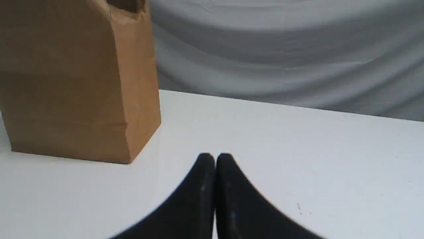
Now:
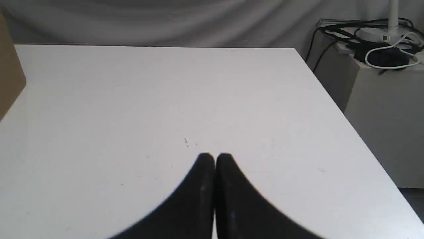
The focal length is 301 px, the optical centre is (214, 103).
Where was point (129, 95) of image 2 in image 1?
[243, 148]
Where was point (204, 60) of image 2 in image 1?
[319, 123]
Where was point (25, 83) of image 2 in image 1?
[160, 123]
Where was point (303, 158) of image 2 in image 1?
out of view
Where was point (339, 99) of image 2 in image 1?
out of view
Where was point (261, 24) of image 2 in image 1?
[380, 88]
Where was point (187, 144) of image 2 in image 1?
[300, 211]
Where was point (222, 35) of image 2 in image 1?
[333, 96]
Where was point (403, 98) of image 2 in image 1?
out of view
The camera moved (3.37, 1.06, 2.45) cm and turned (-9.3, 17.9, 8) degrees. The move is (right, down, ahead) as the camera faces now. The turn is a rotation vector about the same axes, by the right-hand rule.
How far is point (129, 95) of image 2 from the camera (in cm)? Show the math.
In image 1: (243, 148)
Lens distortion: small
Without the rotation = (243, 148) rotated by (9.3, -17.9, -8) degrees = (151, 101)
Parallax in x = 151 − 129 = 22 px
Pixels from centre = 151 − 214 = -63 px
Depth = (focal length × move right − pixels from centre × move ahead) ÷ parallax = (301 × 3.37 − (-63) × 2.45) ÷ 22 = (1014.37 − (-154.35)) ÷ 22 = 1168.72 ÷ 22 = 53.1 cm
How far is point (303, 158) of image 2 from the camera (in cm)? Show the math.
In image 1: out of view, so can't triangulate
Estimated depth ≈ 41.1 cm
